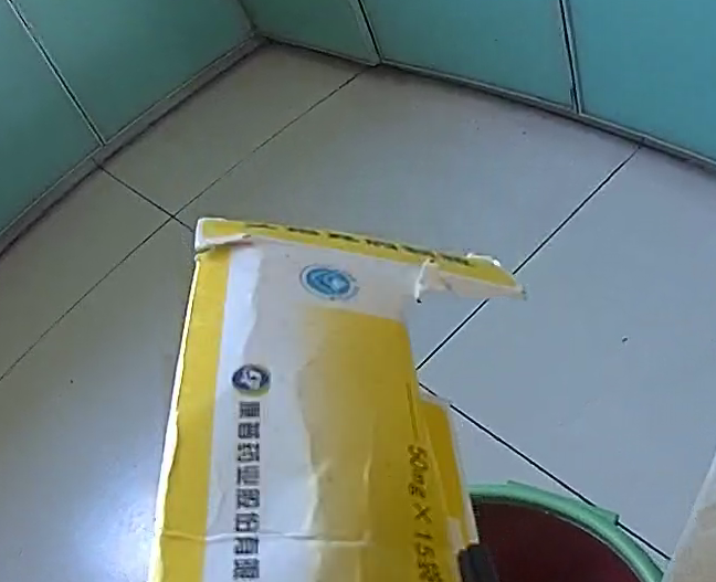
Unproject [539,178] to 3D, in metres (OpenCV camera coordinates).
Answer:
(0.250, -0.161, 0.917)

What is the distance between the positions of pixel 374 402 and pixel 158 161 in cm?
129.6

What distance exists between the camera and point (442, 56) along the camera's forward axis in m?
1.070

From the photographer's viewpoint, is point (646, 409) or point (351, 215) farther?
point (351, 215)

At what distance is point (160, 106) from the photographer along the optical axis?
1.414 metres

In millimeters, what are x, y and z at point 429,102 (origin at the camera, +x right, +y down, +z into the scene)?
(118, -323, 1122)

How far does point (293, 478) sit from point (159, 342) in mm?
901

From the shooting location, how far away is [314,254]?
133 millimetres

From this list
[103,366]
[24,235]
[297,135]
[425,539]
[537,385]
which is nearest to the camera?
[425,539]

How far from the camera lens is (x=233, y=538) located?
0.084 metres

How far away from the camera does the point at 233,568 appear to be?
8.1 centimetres

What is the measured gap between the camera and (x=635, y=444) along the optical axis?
0.624 m

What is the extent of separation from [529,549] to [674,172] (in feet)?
2.088

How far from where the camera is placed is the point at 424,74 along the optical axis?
44.97 inches

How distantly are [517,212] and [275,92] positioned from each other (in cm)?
65.3

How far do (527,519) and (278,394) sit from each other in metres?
0.325

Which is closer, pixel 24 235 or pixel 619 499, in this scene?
pixel 619 499

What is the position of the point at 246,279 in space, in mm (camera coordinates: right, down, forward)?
(-20, -2, 123)

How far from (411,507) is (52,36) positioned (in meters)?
1.368

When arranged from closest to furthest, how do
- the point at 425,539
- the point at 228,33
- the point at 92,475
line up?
1. the point at 425,539
2. the point at 92,475
3. the point at 228,33

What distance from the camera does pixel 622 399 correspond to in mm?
661

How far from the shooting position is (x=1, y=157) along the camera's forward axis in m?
1.223

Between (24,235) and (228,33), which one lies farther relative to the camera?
(228,33)
